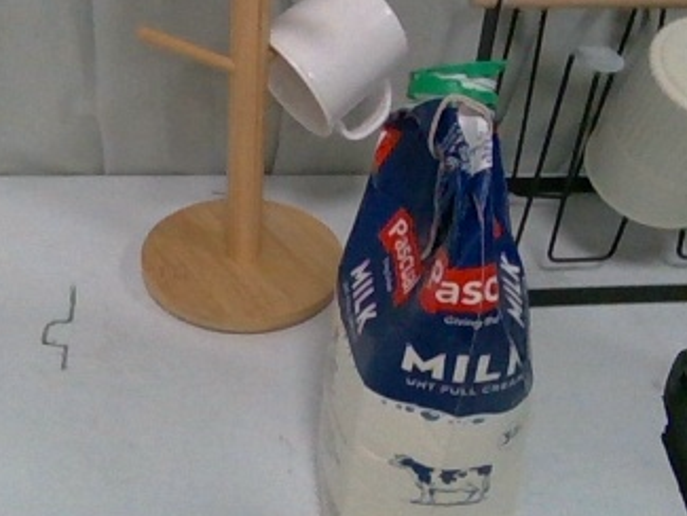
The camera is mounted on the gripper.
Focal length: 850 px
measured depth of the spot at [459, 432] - 305 mm
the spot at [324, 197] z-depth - 597 mm
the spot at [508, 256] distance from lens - 274 mm
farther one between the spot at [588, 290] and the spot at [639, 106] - The spot at [588, 290]
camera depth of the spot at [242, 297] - 483 mm
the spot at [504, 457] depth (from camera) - 320 mm
